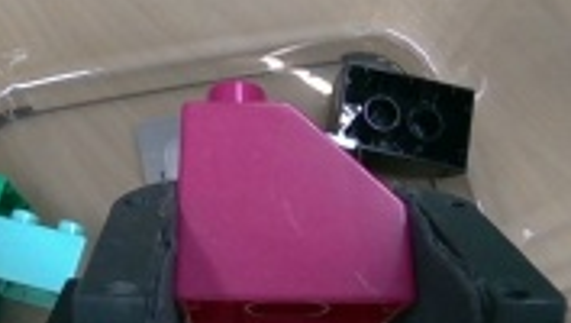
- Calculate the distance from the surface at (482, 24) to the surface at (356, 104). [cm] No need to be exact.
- About 9 cm
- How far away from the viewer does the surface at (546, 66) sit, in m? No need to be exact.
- About 0.30 m
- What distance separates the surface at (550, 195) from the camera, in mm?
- About 276 mm
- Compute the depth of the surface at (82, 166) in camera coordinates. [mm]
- About 256 mm
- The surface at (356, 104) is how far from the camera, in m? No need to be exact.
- About 0.25 m
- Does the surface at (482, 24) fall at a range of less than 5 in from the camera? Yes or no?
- No
